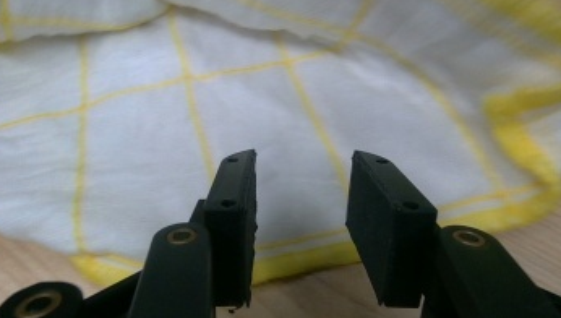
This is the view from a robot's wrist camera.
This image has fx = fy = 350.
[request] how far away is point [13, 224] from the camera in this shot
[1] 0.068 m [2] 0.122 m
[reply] 2
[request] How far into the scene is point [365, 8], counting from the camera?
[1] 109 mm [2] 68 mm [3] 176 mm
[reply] 3
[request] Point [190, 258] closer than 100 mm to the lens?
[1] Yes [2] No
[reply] 1
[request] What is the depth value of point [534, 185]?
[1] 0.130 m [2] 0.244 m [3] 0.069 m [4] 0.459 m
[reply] 1
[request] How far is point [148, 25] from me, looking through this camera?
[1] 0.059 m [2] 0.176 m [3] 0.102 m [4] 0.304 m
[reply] 2
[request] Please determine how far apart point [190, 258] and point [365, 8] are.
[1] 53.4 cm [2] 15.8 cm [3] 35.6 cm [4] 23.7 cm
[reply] 2
